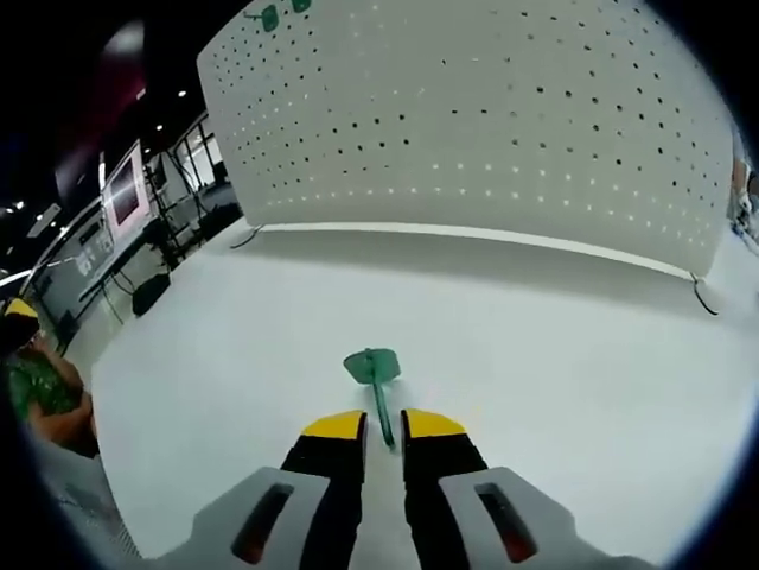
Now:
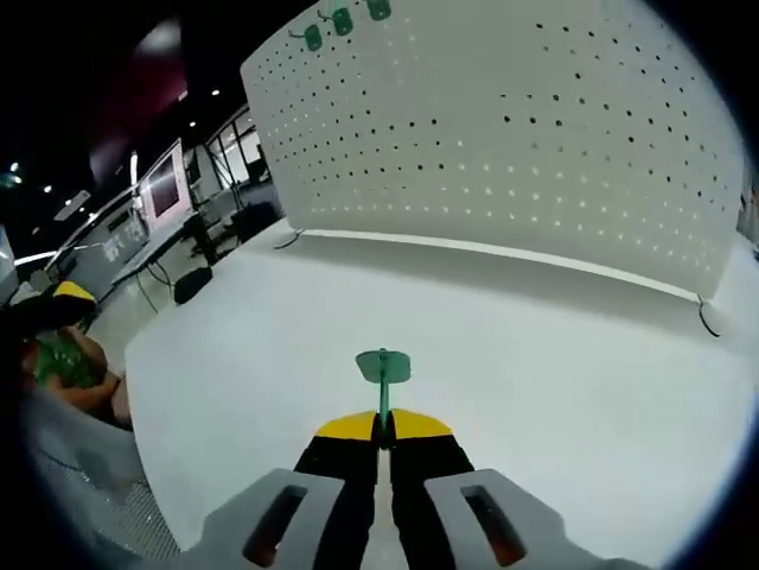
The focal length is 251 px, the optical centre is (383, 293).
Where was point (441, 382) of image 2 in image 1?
[421, 392]
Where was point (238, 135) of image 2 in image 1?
[205, 137]
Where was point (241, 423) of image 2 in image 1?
[200, 449]
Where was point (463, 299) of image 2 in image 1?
[439, 290]
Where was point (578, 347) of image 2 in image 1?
[577, 336]
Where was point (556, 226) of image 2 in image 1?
[540, 202]
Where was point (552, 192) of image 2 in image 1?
[533, 166]
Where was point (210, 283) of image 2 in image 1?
[169, 289]
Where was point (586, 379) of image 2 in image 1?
[591, 373]
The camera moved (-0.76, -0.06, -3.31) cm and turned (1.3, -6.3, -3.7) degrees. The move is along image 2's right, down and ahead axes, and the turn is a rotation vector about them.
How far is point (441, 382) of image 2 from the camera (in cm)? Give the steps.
In image 1: (421, 392)
Lens distortion: small
Without the rotation = (421, 392) rotated by (-1.3, 6.3, 3.7) degrees = (443, 404)
Disparity in y = 404 − 382 = 22 px
Pixels from centre = 404 − 293 = 111 px
Depth = (focal length × move down − pixels from centre × move ahead) ÷ disparity = (251 × (-0.06) − 111 × (-3.31)) ÷ 22 = (-15.06 − (-367.41)) ÷ 22 = 352.35 ÷ 22 = 16.0 cm
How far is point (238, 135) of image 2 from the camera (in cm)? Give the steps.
In image 1: (205, 137)
Lens distortion: too large to triangulate
Depth by eye ≈ 417.4 cm
